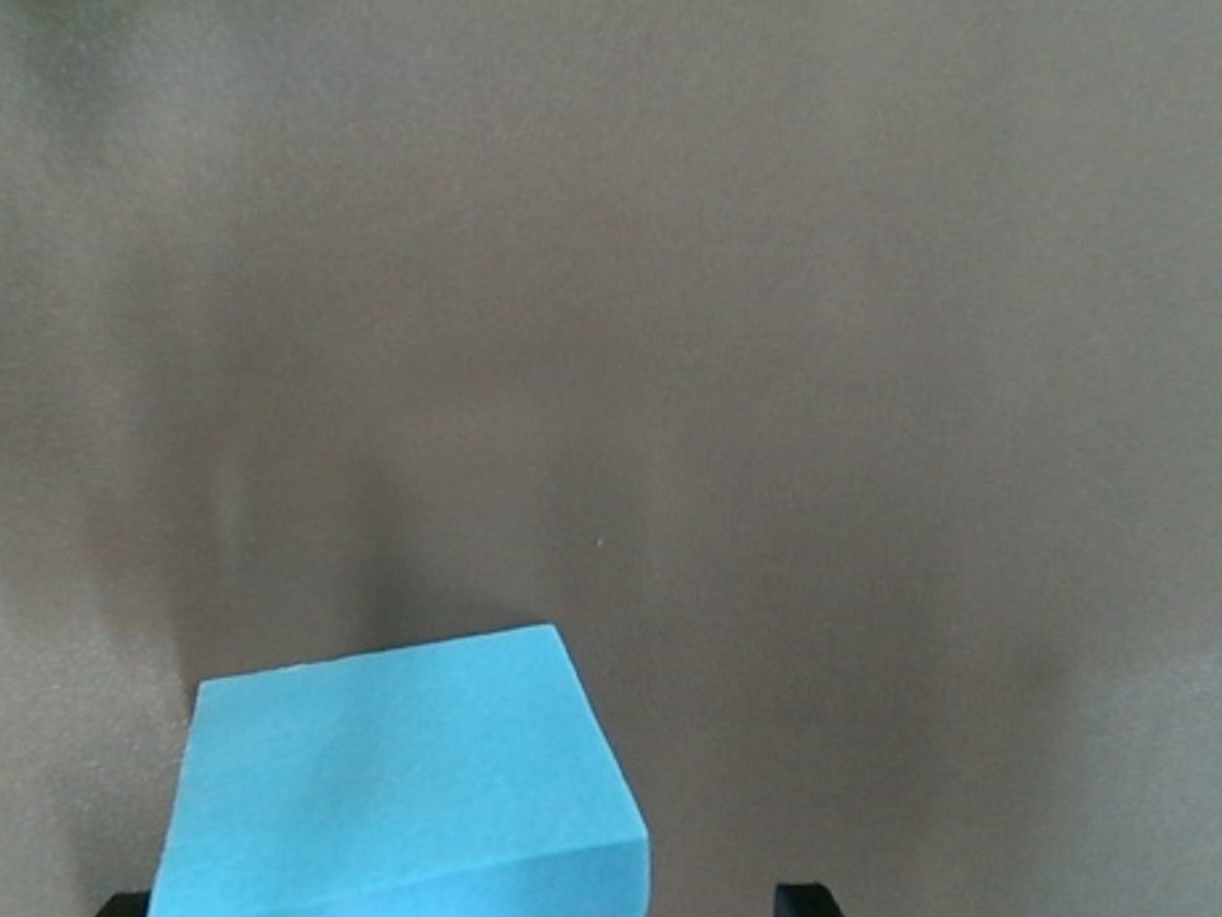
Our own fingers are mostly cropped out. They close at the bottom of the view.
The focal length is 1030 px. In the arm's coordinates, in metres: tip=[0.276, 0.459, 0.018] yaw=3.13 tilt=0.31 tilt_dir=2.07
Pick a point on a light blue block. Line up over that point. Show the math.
Light blue block: at (402, 819)
Spot straight below the gripper: (472, 904)
Gap right in the image: about -0.009 m
Gap up in the image: about 0.038 m
Image right, in the arm's axes = (cos(yaw), sin(yaw)) = (cos(3.13), sin(3.13)) = (-1.000, 0.012)
Image up, in the arm's axes = (-sin(yaw), cos(yaw)) = (-0.012, -1.000)
Move = gap right * image right + gap up * image up = -0.009 * (-1.000, 0.012) + 0.038 * (-0.012, -1.000) = (0.009, -0.038) m
New position = tip + move = (0.276, 0.459) + (0.009, -0.038) = (0.285, 0.421) m
Length of the move = sqrt(0.009^2 + (-0.038)^2) = 0.039 m
Lined up to begin with (within 0.02 m)? 0.039 >= 0.02, so no
